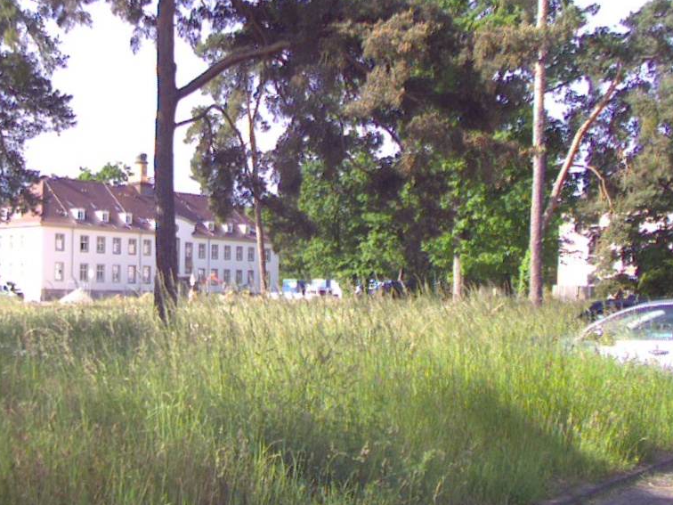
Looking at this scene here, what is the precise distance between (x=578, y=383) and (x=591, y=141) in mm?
56134

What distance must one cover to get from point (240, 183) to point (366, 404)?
10.5 metres

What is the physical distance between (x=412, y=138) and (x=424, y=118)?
13.8 inches

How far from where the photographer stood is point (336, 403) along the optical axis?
5.83 meters

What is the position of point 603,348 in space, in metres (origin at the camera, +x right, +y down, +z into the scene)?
(2.33, 0.85, 8.59)

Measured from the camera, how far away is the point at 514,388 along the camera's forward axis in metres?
7.27

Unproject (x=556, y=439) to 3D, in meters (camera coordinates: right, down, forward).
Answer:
(1.61, 1.37, 7.05)

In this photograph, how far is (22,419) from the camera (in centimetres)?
434

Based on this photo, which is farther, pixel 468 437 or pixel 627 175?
pixel 627 175

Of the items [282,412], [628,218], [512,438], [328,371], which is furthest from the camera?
[628,218]

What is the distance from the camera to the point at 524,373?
744 cm

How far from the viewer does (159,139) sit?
16.5 meters

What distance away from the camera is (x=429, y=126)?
1296 centimetres

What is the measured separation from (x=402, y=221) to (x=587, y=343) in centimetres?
731

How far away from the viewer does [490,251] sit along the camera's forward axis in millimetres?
60293

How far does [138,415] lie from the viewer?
16.1ft

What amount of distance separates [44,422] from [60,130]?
5080 centimetres

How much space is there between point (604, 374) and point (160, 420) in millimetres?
4966

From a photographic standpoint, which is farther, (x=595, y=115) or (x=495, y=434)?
(x=595, y=115)

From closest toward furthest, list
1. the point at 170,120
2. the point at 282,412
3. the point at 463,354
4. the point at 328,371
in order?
the point at 282,412 < the point at 328,371 < the point at 463,354 < the point at 170,120

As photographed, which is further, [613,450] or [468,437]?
[613,450]

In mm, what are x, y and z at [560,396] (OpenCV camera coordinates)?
(1800, 1162, 7788)

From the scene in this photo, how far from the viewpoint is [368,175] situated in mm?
16503
